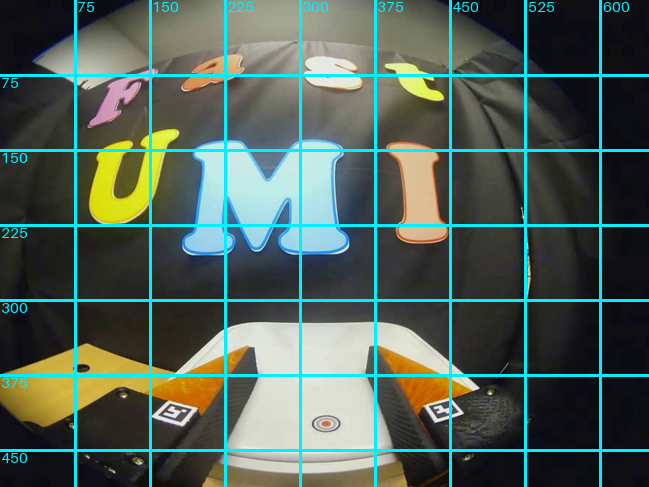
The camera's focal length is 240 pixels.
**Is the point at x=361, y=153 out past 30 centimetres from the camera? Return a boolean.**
true

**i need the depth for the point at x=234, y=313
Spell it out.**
forty-four centimetres

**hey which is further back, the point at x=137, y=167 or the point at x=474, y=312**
the point at x=474, y=312

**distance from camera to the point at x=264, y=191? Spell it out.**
forty-six centimetres

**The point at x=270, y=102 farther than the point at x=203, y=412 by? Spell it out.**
forty-four centimetres

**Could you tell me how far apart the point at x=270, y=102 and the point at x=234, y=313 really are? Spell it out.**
sixty-one centimetres

